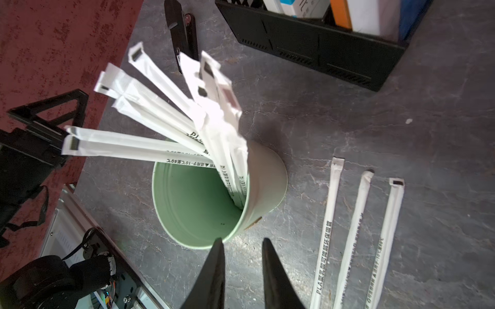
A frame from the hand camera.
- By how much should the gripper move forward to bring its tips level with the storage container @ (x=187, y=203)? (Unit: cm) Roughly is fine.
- roughly 9 centimetres
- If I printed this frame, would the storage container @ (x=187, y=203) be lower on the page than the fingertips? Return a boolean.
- false
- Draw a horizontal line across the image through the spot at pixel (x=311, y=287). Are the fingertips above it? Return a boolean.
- true
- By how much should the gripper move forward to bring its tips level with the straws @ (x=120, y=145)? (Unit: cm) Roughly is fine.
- roughly 7 centimetres
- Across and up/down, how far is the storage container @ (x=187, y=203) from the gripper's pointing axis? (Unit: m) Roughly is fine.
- left by 0.07 metres, down by 0.05 metres
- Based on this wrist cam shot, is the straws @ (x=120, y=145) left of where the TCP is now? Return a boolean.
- true
